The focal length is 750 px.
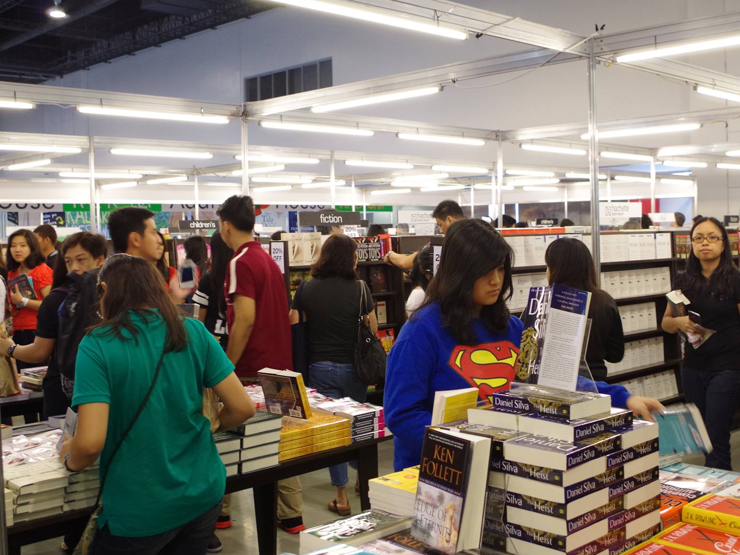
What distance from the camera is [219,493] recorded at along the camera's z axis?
2.63m

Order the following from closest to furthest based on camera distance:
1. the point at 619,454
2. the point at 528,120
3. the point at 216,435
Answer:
1. the point at 619,454
2. the point at 216,435
3. the point at 528,120

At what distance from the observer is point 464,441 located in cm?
166

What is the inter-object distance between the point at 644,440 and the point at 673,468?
2.50 feet

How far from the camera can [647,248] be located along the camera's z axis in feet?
22.3

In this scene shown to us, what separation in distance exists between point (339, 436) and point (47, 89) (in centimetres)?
551

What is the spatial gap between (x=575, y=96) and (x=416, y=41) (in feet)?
14.1

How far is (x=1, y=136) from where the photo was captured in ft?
33.0

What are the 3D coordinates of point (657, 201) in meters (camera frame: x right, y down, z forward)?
(6.55, -1.73, 16.67)

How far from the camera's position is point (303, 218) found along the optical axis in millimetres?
7095

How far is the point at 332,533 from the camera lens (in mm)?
1868

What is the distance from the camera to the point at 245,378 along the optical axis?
4.32 meters

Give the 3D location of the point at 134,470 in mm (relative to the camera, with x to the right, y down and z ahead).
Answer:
(-741, 610, 2435)

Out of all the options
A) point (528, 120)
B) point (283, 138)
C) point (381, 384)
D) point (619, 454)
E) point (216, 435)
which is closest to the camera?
point (619, 454)

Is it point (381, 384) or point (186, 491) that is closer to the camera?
point (186, 491)

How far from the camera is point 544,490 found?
1.65 m

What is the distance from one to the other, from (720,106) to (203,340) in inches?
565

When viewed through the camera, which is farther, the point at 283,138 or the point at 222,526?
the point at 283,138

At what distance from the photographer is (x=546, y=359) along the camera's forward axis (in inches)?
78.6

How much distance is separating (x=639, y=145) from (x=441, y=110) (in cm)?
482

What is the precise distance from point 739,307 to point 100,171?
13155 mm

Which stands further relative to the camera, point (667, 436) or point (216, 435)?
point (216, 435)

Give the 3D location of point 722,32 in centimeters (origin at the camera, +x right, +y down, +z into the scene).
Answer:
(269, -187, 552)
